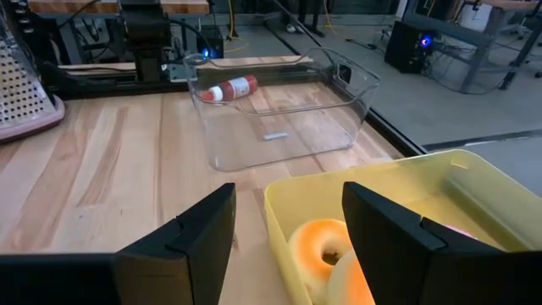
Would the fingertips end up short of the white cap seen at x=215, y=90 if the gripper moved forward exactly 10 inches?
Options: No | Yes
Yes
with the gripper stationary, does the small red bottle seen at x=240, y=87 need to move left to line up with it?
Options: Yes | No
No
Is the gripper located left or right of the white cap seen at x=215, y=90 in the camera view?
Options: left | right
right
